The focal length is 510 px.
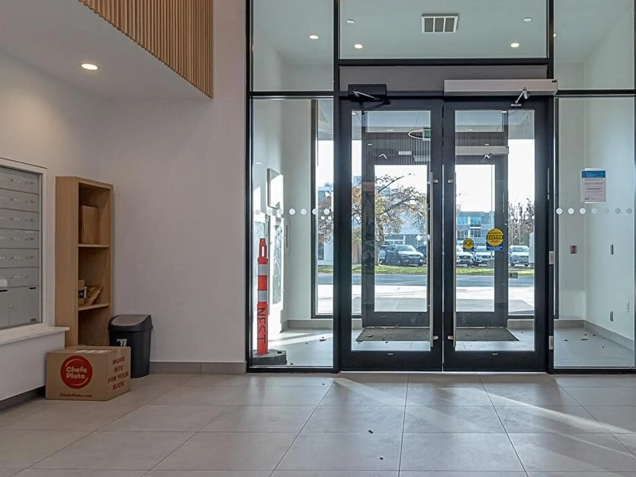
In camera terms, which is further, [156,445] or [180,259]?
[180,259]

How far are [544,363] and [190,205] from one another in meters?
4.63

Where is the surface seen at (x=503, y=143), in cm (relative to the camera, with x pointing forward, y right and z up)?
(584, 224, 114)

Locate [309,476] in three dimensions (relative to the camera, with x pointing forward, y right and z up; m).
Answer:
(3.30, -0.03, -1.50)

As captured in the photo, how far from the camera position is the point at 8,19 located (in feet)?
15.2

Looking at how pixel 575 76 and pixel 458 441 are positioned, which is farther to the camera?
pixel 575 76

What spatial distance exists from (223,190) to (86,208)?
1.46 metres

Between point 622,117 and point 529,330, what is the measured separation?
110 inches

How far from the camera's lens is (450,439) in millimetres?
3769

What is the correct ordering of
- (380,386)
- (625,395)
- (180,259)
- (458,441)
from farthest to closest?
(180,259)
(380,386)
(625,395)
(458,441)

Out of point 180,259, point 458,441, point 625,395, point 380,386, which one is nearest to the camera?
point 458,441

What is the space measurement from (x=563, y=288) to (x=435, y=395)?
213 cm

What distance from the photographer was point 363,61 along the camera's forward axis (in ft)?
20.2

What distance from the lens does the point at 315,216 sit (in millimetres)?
6348

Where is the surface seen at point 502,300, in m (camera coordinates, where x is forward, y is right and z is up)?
(5.83, 2.23, -0.74)

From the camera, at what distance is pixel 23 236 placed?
5.61 m

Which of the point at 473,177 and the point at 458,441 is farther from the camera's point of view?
the point at 473,177

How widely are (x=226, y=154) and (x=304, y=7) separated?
2051mm

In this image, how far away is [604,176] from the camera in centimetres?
556

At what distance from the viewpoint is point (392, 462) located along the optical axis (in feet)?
11.2

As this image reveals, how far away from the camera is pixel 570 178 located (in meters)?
5.66

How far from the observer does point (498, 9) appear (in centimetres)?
586

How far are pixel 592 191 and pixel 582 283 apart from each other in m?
1.12
